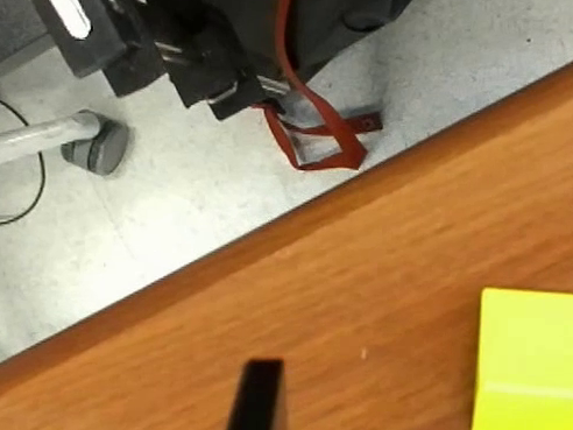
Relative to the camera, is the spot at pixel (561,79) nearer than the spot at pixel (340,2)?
yes
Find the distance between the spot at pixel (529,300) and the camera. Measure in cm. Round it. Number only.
21
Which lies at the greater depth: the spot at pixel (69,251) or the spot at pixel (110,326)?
spot at pixel (69,251)
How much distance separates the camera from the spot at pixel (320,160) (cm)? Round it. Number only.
95
